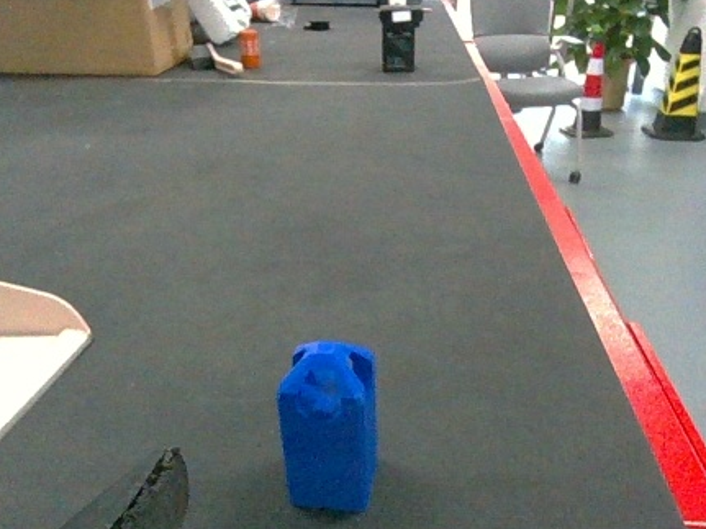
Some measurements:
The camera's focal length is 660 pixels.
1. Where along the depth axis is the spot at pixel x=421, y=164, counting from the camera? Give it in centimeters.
94.4 centimeters
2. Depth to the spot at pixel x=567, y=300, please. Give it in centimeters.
58.2 centimeters
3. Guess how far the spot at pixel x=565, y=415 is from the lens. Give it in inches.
17.0 inches
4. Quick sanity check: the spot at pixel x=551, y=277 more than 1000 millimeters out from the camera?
no
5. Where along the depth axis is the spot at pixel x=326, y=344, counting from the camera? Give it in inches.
13.4 inches
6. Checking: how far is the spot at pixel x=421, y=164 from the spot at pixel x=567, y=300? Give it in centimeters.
41.3 centimeters
